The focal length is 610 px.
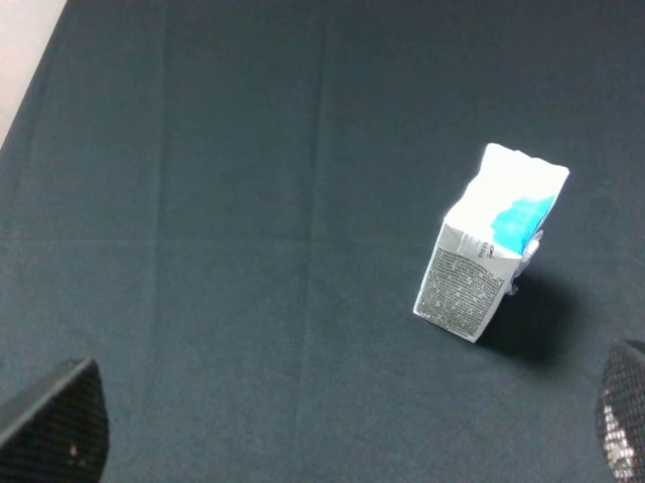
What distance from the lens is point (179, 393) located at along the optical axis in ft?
1.150

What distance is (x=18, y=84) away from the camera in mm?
483

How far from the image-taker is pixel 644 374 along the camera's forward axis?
98 millimetres

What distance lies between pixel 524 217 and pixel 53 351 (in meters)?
0.275

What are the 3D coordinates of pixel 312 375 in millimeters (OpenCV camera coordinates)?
(-5, 80, 356)

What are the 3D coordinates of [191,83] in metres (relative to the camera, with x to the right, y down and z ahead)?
(-0.101, -0.121, 0.480)

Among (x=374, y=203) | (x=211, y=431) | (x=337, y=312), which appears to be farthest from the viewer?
(x=374, y=203)

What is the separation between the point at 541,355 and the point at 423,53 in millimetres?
260

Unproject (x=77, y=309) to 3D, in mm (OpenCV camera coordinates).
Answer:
(-149, 44, 378)

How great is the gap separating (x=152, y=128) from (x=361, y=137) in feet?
0.506

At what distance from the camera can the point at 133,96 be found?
1.550ft

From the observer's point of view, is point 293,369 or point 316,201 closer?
point 293,369

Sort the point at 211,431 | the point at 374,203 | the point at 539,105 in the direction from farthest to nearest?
the point at 539,105, the point at 374,203, the point at 211,431

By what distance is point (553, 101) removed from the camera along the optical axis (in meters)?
0.468

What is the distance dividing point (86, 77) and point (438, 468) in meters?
0.381

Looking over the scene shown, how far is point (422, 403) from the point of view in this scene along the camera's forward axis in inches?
13.67

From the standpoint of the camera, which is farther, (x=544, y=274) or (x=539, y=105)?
(x=539, y=105)

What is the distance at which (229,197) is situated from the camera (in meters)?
0.422

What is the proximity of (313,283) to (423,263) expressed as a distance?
7.2cm

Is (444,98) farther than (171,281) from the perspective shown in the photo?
Yes

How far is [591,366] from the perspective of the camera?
0.359m

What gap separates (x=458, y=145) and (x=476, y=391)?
18.2cm

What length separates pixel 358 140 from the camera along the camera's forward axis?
449 millimetres
